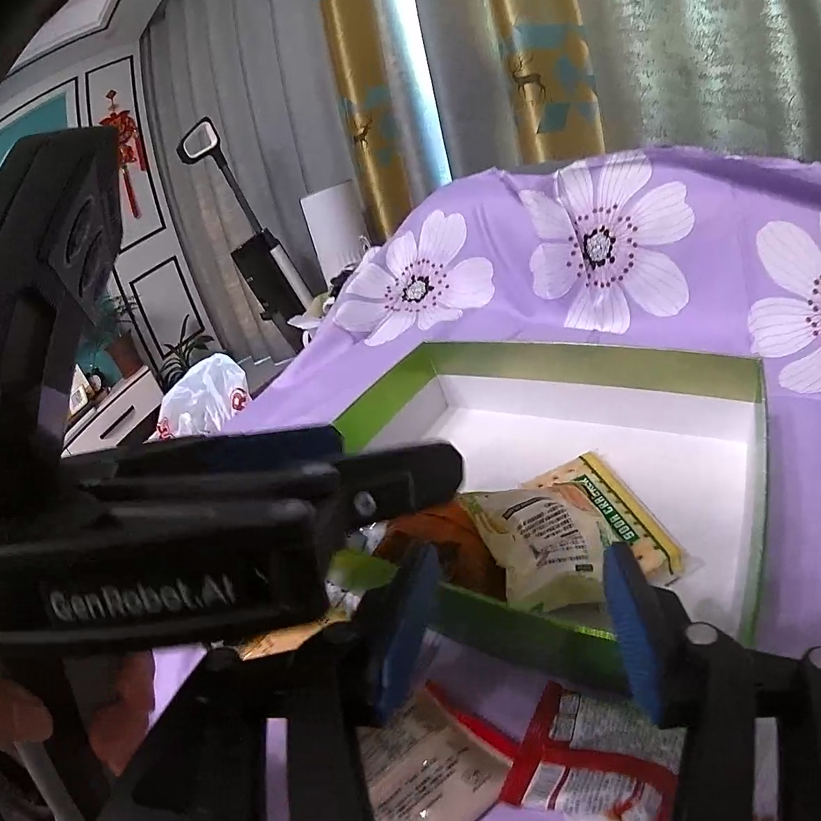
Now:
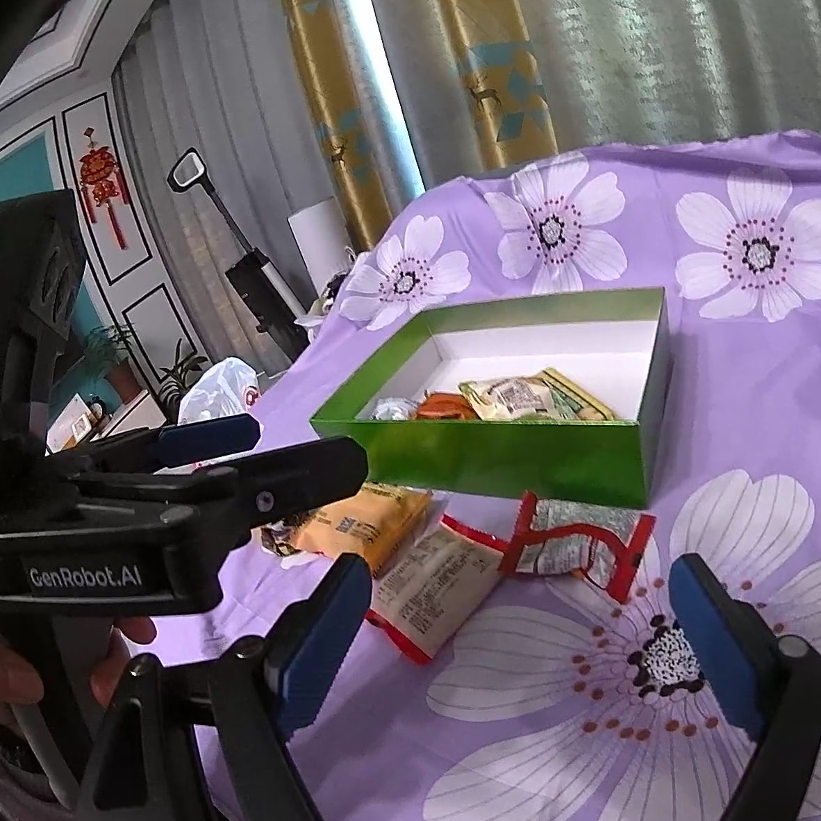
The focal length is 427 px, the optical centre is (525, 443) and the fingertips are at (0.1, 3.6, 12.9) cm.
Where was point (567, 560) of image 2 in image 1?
[597, 806]
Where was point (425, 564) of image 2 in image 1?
[399, 758]
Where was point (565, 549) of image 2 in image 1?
[597, 792]
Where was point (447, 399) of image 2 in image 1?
[444, 514]
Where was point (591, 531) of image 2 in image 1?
[636, 770]
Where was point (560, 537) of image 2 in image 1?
[592, 771]
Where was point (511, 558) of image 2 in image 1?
[519, 778]
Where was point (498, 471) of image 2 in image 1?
[513, 633]
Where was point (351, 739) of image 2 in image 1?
out of view
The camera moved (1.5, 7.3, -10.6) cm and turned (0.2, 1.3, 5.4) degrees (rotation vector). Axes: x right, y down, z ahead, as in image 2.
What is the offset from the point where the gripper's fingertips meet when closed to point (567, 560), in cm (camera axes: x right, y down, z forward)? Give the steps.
Same point in image 1: (597, 806)
Lens distortion: too large to triangulate
Estimated depth: about 22.4 cm
Right of the camera: about 2.3 cm
Down from the camera: about 6.3 cm
From the fingertips = (right, down, depth) - fingertips = (2.3, 6.3, 22.4) - (0.1, 3.6, 12.9) = (2.2, 2.7, 9.5) cm
Between the fingers? no
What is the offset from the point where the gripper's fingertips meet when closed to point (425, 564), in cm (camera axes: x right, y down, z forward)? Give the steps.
Same point in image 1: (399, 758)
Lens distortion: too large to triangulate
Estimated depth: about 25.0 cm
Right of the camera: about -6.2 cm
Down from the camera: about 7.4 cm
From the fingertips = (right, down, depth) - fingertips = (-6.2, 7.4, 25.0) - (0.1, 3.6, 12.9) = (-6.3, 3.8, 12.1) cm
Between the fingers? no
